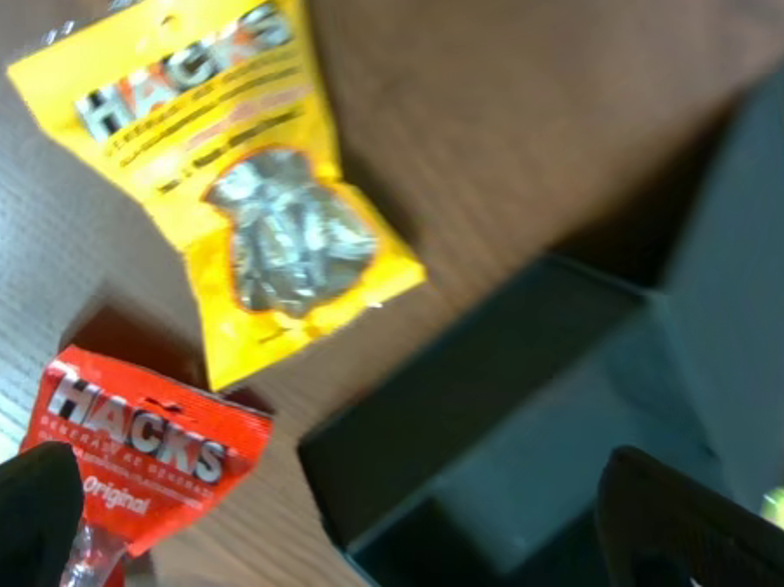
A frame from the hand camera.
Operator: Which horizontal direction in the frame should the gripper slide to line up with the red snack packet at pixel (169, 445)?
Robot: left
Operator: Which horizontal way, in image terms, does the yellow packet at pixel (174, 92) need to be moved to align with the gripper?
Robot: right
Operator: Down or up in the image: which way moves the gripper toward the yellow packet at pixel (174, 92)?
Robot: up
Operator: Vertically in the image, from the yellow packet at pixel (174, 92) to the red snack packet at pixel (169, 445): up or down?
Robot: down
